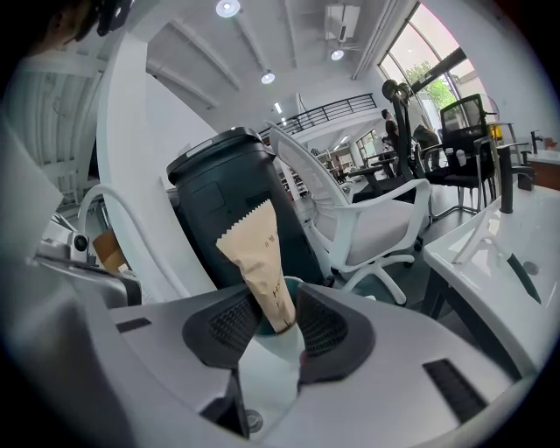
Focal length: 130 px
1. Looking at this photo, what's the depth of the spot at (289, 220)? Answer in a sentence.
The z-distance from the camera to the spot at (289, 220) is 63.2 centimeters.
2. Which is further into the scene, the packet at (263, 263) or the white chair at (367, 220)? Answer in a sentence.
Comparing how far the packet at (263, 263) and the white chair at (367, 220) are from the camera, the farther is the white chair.
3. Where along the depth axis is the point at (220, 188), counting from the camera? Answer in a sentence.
The estimated depth of the point at (220, 188) from the camera is 54.8 centimeters.
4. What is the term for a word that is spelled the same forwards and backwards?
Such a word is called a palindrome.
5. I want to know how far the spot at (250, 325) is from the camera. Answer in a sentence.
The spot at (250, 325) sits 8.5 centimeters from the camera.
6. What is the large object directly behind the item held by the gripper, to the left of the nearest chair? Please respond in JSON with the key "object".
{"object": "black bin"}
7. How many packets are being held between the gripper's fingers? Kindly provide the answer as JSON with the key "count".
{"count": 1}
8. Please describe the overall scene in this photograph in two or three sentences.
The photograph shows a bright, high-ceilinged workspace with office chairs, tables and a large window, seen through a wide-angle lens. In the foreground, two dark gripper pads hold a beige paper packet with a serrated edge. A large black bin stands behind it, next to a white and grey office chair.
